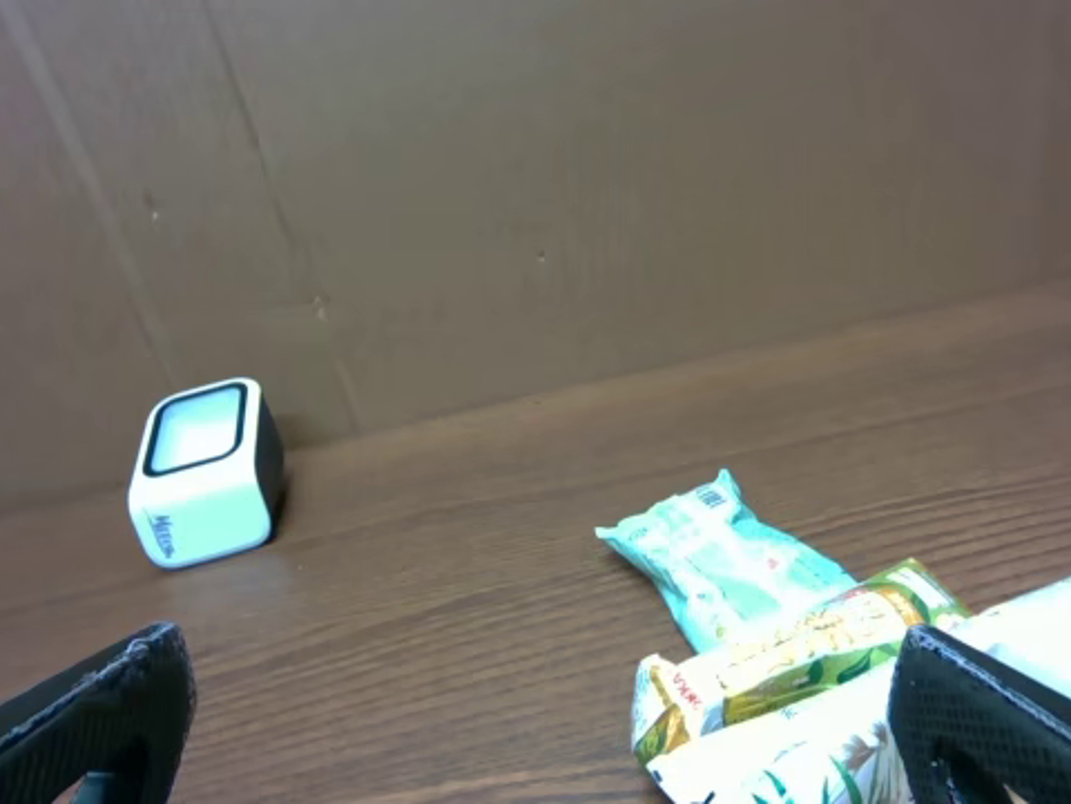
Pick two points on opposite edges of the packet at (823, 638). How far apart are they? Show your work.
Actual span: about 13.0 cm
Opposite edges: (632, 717), (942, 590)
Span in pixels = sqrt((942 - 632)^2 + (717 - 590)^2) = 335 px
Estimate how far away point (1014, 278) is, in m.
0.64
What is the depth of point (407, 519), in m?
0.51
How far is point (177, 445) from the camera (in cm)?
53.3
